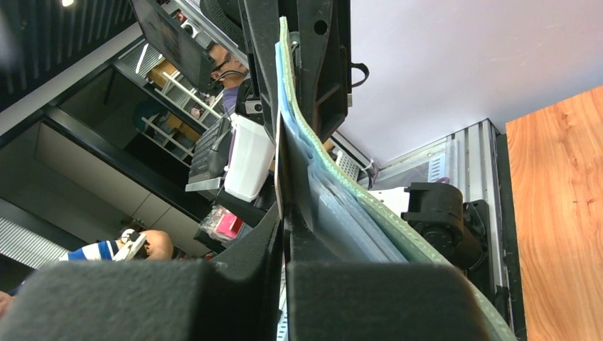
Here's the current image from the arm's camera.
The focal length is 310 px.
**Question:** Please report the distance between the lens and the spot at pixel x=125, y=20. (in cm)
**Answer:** Approximately 397.0 cm.

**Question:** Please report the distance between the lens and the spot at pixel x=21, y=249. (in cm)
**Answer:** Approximately 305.0 cm.

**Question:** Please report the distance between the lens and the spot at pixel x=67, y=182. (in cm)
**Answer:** Approximately 390.9 cm.

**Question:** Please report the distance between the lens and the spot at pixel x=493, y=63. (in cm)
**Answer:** Approximately 54.2 cm.

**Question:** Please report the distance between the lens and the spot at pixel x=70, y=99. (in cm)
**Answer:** Approximately 380.0 cm.

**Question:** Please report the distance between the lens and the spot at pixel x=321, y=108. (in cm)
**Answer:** Approximately 20.2 cm.

